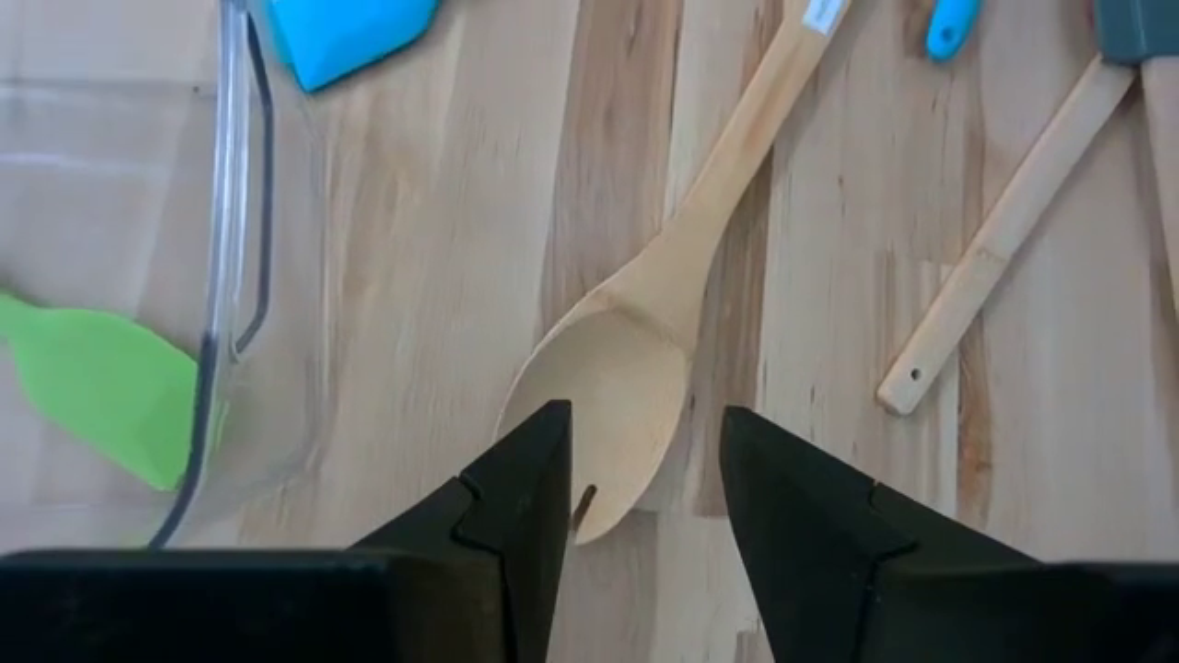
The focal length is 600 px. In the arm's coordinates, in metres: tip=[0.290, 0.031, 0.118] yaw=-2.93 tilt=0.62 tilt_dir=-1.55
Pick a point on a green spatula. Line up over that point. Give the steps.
Green spatula: at (107, 378)
Spot straight below the gripper: (583, 468)
Error right in the picture ≈ -0.159 m
Error up in the picture ≈ 0.029 m
Picture right, in the arm's axes = (cos(yaw), sin(yaw)) = (cos(-2.93), sin(-2.93)) = (-0.978, -0.210)
Picture up, in the arm's axes = (-sin(yaw), cos(yaw)) = (0.210, -0.978)
Move = error right * picture right + error up * picture up = -0.159 * (-0.978, -0.210) + 0.029 * (0.210, -0.978) = (0.162, 0.005) m
Target = tip + move = (0.290, 0.031) + (0.162, 0.005) = (0.452, 0.036) m
Distance to move = sqrt(0.162^2 + 0.005^2) = 0.162 m
Lined up before the move (within 0.02 m)? 0.162 >= 0.02, so no
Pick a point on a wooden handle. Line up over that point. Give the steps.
Wooden handle: at (1102, 83)
Spot straight below the gripper: (583, 468)
Error right in the picture ≈ 0.238 m
Error up in the picture ≈ 0.172 m
Picture right, in the arm's axes = (cos(yaw), sin(yaw)) = (cos(-2.93), sin(-2.93)) = (-0.978, -0.210)
Picture up, in the arm's axes = (-sin(yaw), cos(yaw)) = (0.210, -0.978)
Move = error right * picture right + error up * picture up = 0.238 * (-0.978, -0.210) + 0.172 * (0.210, -0.978) = (-0.197, -0.218) m
Target = tip + move = (0.290, 0.031) + (-0.197, -0.218) = (0.093, -0.187) m
Distance to move = sqrt((-0.197)^2 + (-0.218)^2) = 0.294 m
Lined up before the move (within 0.02 m)? 0.294 >= 0.02, so no
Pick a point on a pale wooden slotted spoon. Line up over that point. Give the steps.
Pale wooden slotted spoon: at (612, 358)
Spot straight below the gripper: (583, 468)
Error right in the picture ≈ 0.011 m
Error up in the picture ≈ 0.040 m
Picture right, in the arm's axes = (cos(yaw), sin(yaw)) = (cos(-2.93), sin(-2.93)) = (-0.978, -0.210)
Picture up, in the arm's axes = (-sin(yaw), cos(yaw)) = (0.210, -0.978)
Move = error right * picture right + error up * picture up = 0.011 * (-0.978, -0.210) + 0.040 * (0.210, -0.978) = (-0.002, -0.041) m
Target = tip + move = (0.290, 0.031) + (-0.002, -0.041) = (0.288, -0.010) m
Distance to move = sqrt((-0.002)^2 + (-0.041)^2) = 0.041 m
Lined up before the move (within 0.02 m)? 0.041 >= 0.02, so no
